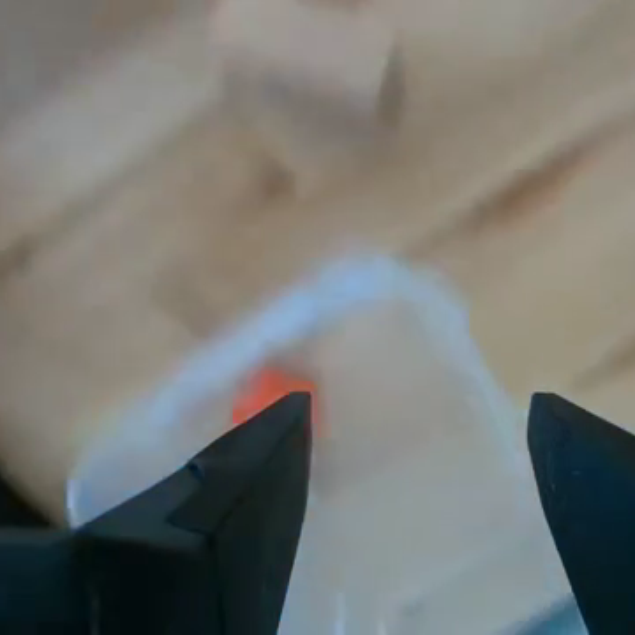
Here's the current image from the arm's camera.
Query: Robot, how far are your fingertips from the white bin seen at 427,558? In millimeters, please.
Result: Approximately 220 millimeters.
